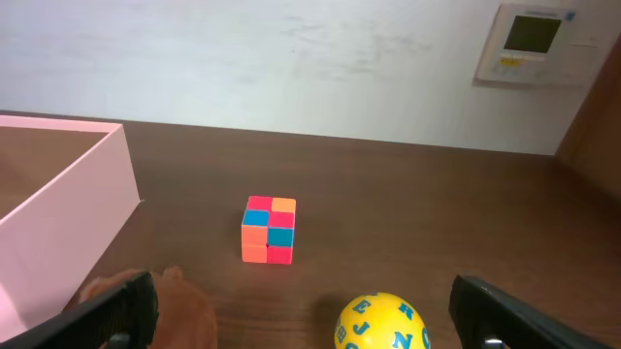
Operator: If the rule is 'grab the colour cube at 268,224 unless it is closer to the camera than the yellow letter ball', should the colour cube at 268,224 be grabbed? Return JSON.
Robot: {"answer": "yes"}
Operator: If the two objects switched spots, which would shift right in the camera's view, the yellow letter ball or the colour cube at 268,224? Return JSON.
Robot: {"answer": "the colour cube"}
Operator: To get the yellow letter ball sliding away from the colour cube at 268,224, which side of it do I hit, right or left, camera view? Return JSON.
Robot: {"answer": "left"}
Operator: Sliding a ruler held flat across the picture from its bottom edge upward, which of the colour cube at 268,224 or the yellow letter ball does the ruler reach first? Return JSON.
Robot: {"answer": "the yellow letter ball"}
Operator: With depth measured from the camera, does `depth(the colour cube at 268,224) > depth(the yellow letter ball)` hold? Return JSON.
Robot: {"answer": "yes"}
